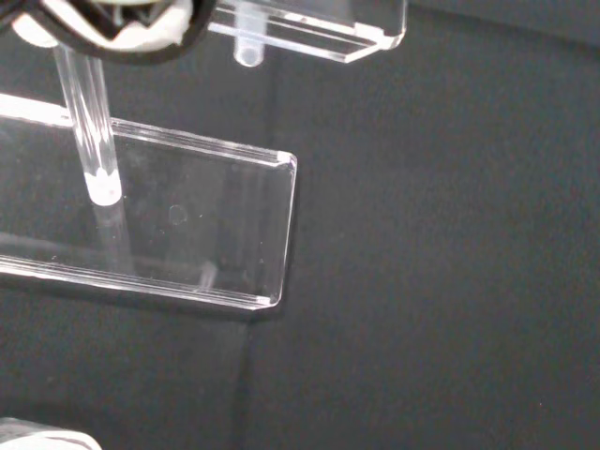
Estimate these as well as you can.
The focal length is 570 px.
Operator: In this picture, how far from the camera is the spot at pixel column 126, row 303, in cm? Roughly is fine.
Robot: 29 centimeters
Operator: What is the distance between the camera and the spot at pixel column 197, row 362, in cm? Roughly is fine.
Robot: 28 centimeters
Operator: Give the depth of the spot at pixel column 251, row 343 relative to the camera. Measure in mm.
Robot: 294 millimeters
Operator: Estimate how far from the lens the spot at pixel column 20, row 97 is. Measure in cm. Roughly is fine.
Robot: 33 centimeters
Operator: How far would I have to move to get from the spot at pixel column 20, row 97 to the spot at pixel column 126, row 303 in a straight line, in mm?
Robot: 137 millimeters
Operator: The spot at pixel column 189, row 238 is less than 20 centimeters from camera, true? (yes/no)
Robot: no
